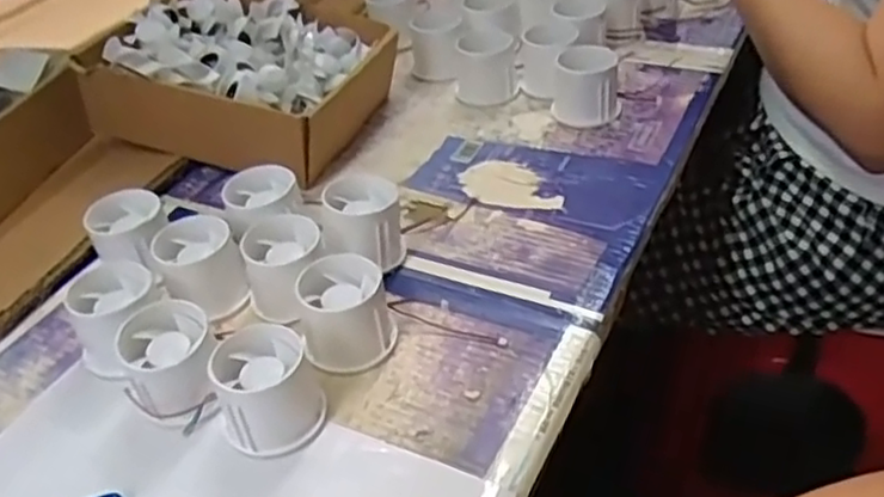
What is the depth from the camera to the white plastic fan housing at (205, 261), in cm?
52.4
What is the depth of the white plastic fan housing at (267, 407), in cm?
44.5
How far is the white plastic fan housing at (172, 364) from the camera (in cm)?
45.7
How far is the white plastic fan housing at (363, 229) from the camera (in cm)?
54.6
